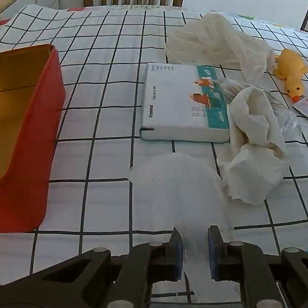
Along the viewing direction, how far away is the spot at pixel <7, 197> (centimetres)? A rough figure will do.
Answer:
Roughly 15 centimetres.
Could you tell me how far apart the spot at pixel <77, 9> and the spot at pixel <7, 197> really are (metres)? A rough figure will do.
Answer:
Roughly 0.50 metres.
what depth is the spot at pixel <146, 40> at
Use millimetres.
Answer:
Roughly 386 millimetres.
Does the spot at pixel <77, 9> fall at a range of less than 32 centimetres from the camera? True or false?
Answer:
False.
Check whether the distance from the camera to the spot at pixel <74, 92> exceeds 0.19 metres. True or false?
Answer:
True.
